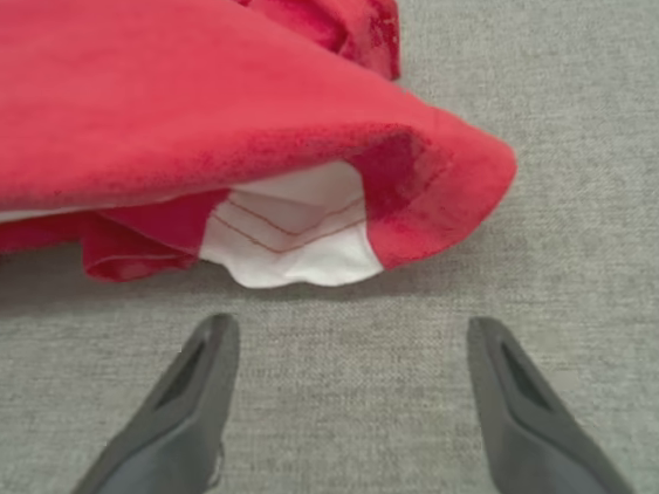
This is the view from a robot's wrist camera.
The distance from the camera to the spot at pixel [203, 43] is 131 millimetres.
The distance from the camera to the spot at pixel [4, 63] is 135 millimetres.
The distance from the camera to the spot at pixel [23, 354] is 139 millimetres.
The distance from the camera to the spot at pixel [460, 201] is 110 millimetres.
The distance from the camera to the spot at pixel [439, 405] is 112 millimetres.
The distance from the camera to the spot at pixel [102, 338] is 137 millimetres.
